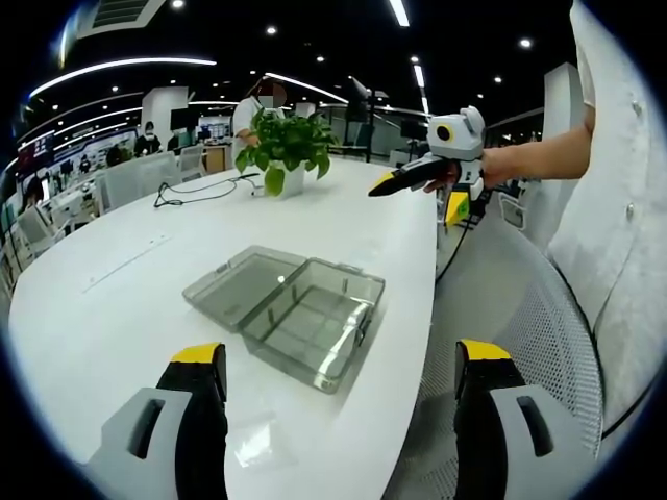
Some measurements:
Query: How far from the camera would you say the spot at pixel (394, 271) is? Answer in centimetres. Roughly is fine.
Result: Approximately 39 cm.
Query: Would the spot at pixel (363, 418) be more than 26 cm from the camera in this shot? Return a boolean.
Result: False
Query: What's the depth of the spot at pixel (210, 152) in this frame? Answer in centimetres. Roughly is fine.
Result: About 379 cm from the camera.
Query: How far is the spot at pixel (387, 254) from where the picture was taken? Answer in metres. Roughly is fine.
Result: 0.44 m from the camera.
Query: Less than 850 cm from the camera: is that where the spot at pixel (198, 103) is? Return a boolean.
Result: True
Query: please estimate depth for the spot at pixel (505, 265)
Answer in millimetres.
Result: I'd say 236 mm.
